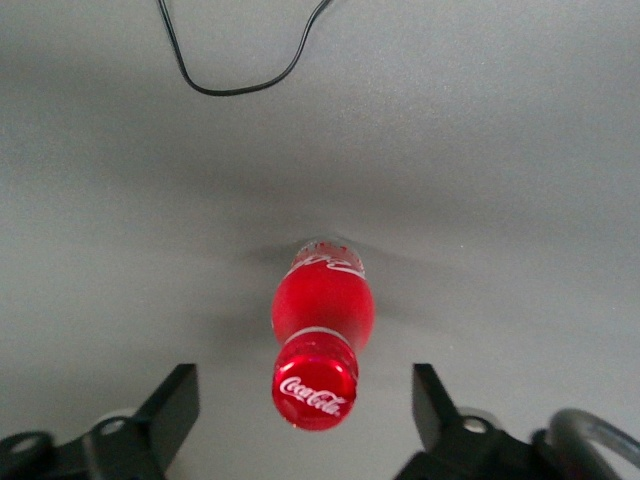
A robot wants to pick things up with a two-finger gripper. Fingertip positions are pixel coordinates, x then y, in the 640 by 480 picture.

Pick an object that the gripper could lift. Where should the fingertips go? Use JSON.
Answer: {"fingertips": [[253, 345], [380, 355]]}

